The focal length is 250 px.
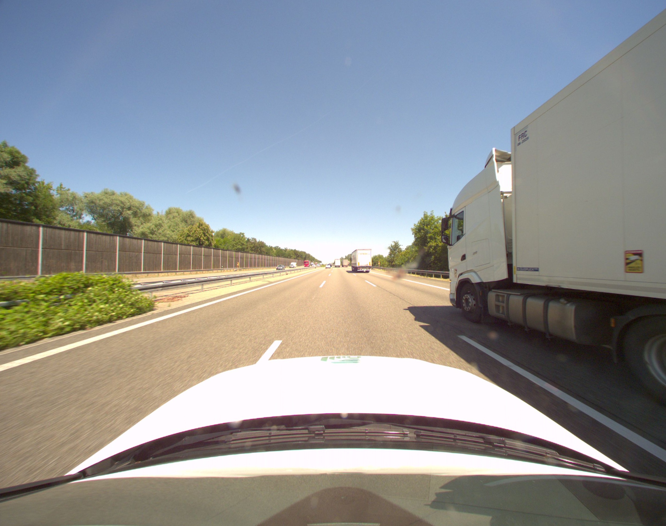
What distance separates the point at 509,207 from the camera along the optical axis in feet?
15.8

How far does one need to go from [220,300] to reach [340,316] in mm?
6137

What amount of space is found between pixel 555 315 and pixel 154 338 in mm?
7399

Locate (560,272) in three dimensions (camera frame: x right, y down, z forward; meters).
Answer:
(3.28, 0.15, 3.68)

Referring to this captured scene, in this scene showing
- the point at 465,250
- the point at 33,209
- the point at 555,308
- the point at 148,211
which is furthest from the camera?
the point at 148,211

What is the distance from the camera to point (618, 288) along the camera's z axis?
2.91 meters

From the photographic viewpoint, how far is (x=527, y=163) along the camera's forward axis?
14.3ft

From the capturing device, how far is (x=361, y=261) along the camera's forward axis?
4145 centimetres

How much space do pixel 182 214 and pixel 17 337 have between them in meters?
72.3

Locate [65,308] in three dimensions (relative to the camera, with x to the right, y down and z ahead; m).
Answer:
(-6.92, 1.18, 6.33)

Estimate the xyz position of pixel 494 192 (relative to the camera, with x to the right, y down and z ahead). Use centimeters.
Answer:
(335, -145, 533)

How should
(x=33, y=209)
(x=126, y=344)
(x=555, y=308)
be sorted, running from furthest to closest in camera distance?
(x=33, y=209), (x=126, y=344), (x=555, y=308)

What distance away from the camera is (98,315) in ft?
21.5

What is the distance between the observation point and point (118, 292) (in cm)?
758

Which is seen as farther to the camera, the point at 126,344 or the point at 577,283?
the point at 126,344

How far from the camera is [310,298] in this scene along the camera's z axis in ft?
36.6

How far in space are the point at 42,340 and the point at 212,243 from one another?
57671mm

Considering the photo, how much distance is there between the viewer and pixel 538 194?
4.10 m

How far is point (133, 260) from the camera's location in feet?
112

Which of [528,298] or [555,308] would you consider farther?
[528,298]

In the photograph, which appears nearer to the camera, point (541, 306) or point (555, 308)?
point (555, 308)

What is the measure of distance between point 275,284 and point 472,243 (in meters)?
15.7

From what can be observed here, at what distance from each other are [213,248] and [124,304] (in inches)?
2098
